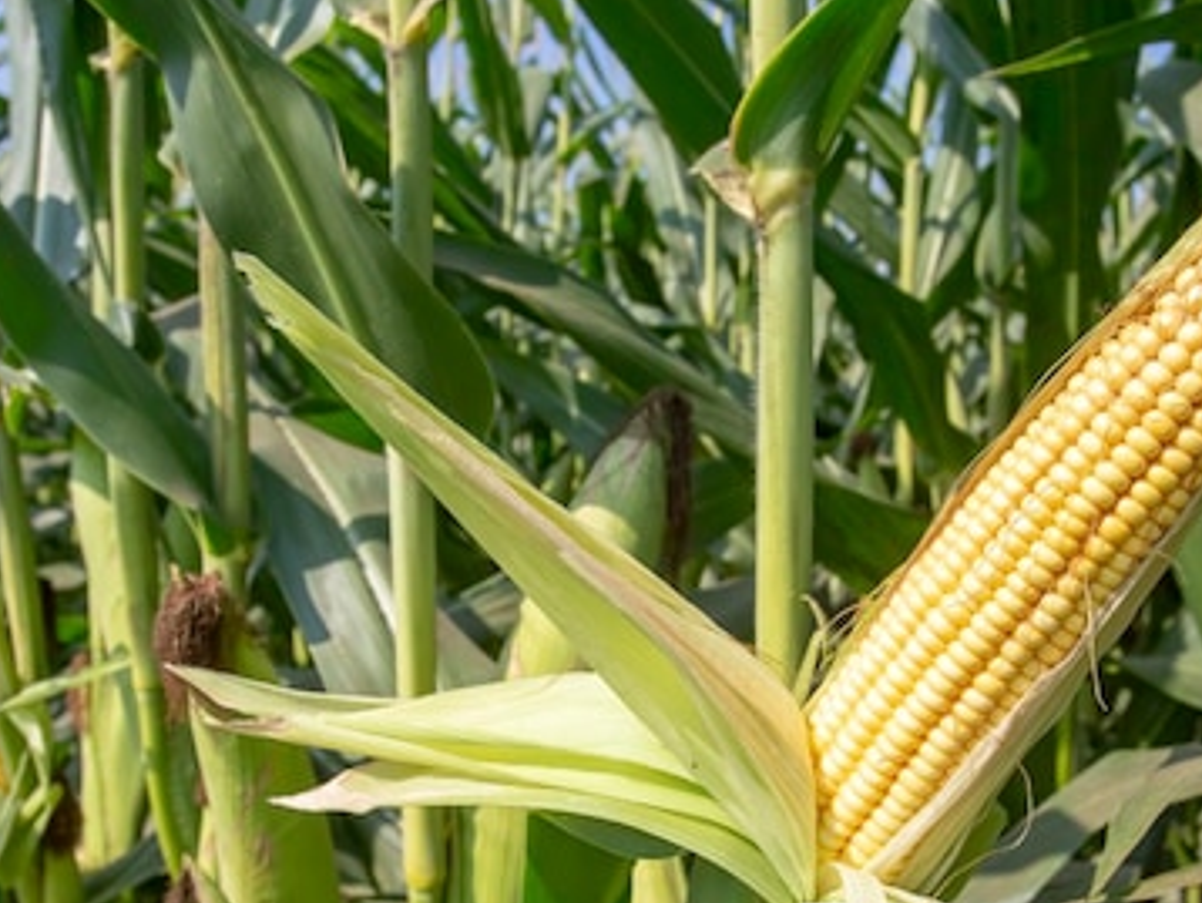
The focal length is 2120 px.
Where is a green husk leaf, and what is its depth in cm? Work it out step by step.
Pixel: (602, 605)
Edges: (246, 263), (810, 820)
Size in pixels = sqrt((810 - 246)^2 + (820 - 263)^2) = 793 px
True size ≈ 17.8 cm
Depth = focal length * true size / size in pixels = 2120 * 17.8 / 793 = 47.6 cm
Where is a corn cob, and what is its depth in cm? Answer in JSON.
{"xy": [1096, 481], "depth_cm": 45.8}
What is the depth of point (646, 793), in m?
0.497
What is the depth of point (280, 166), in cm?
60.2
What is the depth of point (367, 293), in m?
0.614
